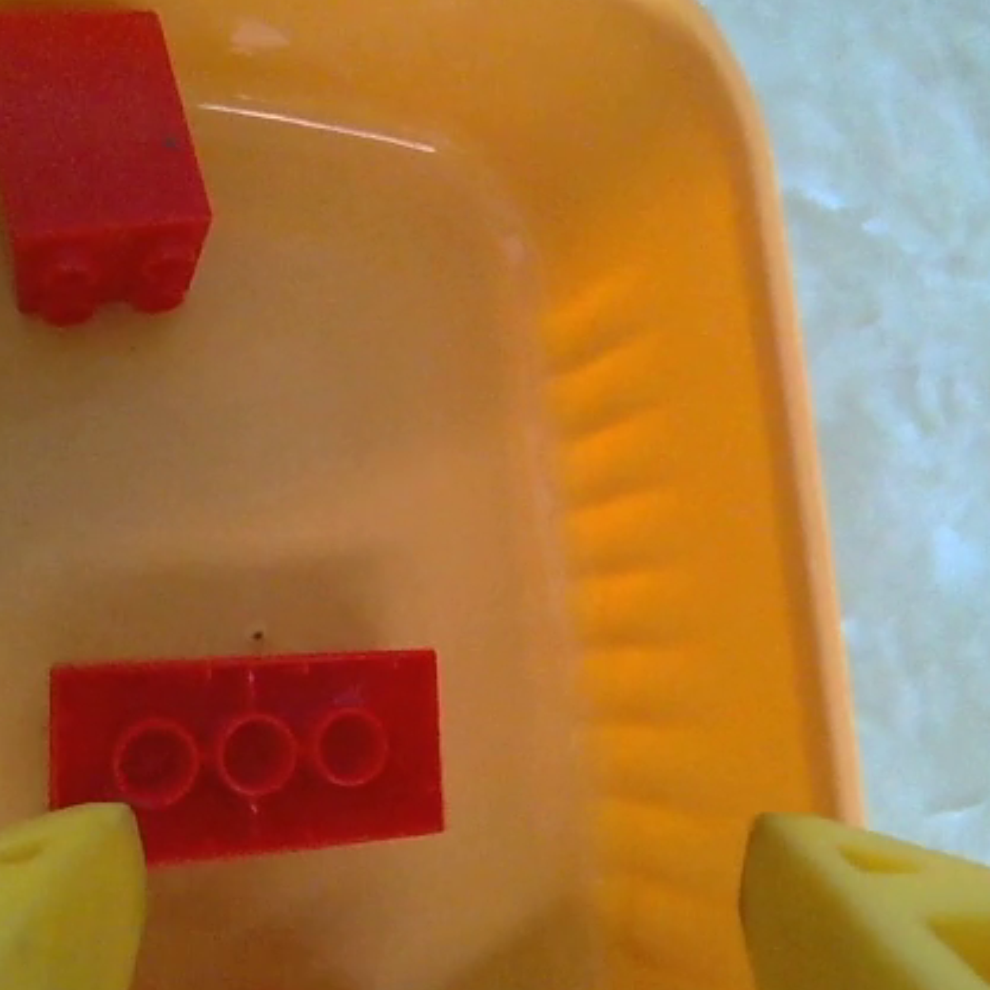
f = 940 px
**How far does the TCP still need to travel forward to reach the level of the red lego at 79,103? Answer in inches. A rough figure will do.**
4

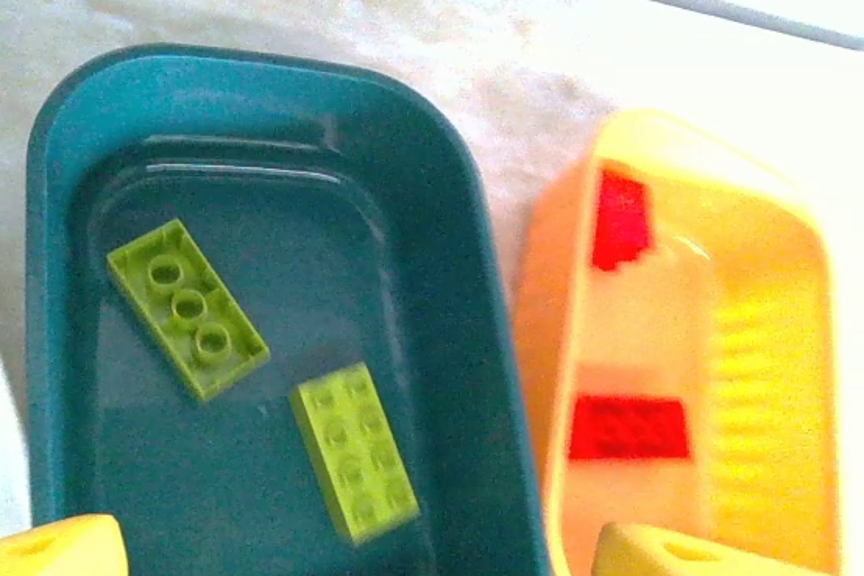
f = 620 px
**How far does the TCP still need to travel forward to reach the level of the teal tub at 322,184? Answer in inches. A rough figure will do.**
9

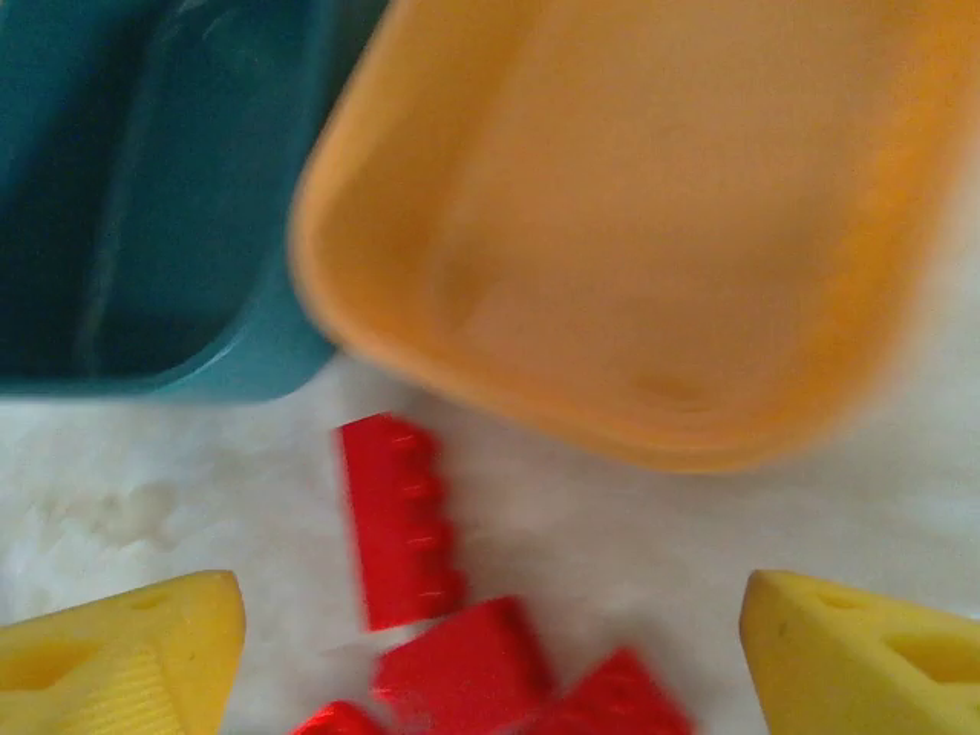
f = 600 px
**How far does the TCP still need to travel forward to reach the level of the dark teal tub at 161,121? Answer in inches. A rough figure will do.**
10

